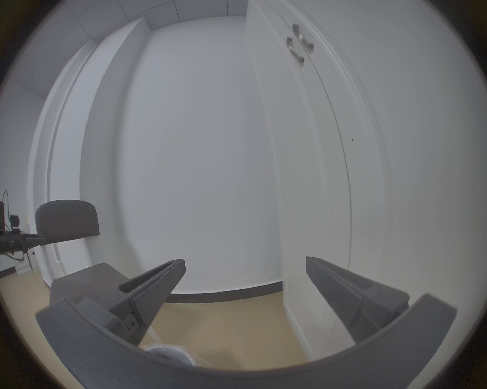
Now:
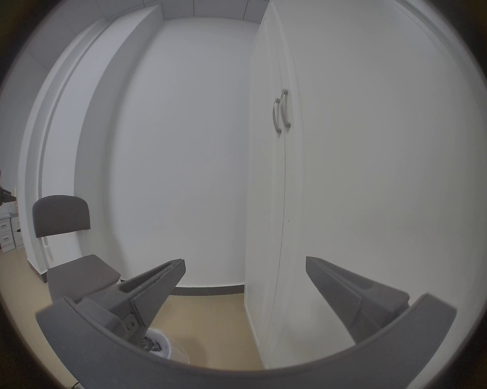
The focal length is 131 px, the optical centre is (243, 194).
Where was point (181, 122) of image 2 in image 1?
[187, 111]
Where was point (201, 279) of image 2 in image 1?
[229, 281]
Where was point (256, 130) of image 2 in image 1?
[270, 89]
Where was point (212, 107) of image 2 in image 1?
[216, 91]
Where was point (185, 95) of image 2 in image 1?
[187, 86]
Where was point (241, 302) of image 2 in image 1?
[280, 302]
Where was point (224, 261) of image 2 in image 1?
[254, 256]
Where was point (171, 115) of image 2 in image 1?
[175, 106]
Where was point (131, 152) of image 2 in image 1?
[137, 150]
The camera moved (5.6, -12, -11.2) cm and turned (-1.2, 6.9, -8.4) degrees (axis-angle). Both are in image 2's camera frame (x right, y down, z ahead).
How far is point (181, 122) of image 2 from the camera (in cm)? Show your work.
In image 1: (187, 111)
Lens distortion: too large to triangulate
Depth ≈ 78.0 cm
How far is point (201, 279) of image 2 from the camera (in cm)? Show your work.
In image 1: (229, 281)
Lens distortion: too large to triangulate
Depth ≈ 85.9 cm
